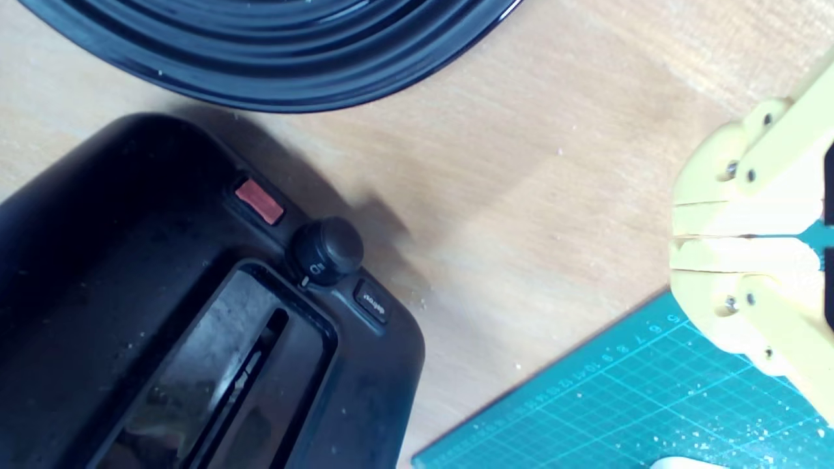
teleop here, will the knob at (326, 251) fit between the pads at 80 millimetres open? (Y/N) Y
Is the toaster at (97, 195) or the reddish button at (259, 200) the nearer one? the toaster
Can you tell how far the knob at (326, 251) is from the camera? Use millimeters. approx. 265 millimetres
